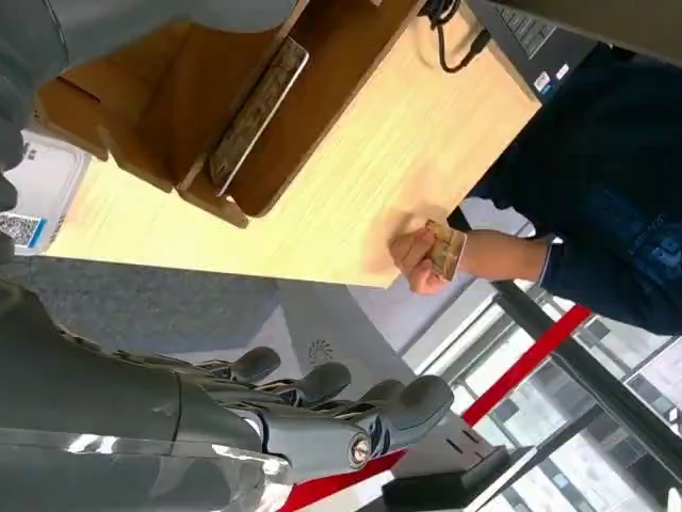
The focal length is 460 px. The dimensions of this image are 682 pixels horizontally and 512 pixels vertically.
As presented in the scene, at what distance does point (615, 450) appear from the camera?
3.194 meters

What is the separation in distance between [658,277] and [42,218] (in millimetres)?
738

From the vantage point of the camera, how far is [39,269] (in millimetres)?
1208

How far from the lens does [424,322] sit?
340.0cm

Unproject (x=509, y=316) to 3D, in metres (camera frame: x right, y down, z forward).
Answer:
(1.308, 0.469, 3.624)

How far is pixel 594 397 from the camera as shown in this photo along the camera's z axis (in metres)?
3.027

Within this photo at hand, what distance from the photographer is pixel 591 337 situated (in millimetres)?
3569

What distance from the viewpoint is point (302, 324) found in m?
1.408

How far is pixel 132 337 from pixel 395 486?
3.453 ft

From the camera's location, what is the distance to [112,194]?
0.300 m

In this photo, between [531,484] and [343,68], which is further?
[531,484]

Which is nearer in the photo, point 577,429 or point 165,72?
point 165,72

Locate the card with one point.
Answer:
(258, 110)

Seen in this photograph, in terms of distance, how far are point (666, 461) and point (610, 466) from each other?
563mm

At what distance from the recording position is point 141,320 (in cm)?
158.4

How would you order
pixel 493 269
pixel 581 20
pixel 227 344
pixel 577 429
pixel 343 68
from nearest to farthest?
1. pixel 343 68
2. pixel 581 20
3. pixel 493 269
4. pixel 227 344
5. pixel 577 429

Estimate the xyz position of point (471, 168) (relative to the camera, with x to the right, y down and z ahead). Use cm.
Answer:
(16.0, -10.8, 57.3)

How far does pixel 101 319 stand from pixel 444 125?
4.508 feet
